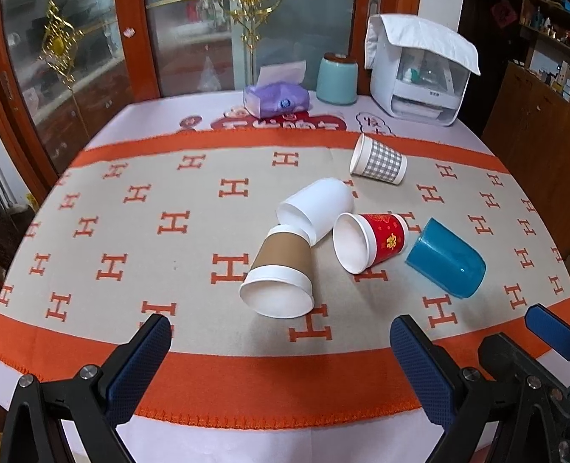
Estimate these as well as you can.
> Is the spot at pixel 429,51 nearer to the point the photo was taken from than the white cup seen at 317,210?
nope
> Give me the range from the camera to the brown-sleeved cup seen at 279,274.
9.3 in
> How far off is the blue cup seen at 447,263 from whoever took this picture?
10.8 in
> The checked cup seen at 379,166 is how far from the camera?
15.4 in
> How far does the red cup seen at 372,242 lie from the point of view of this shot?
10.6 in
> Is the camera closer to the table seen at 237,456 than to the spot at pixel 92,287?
yep
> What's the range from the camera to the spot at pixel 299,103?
22.4 in
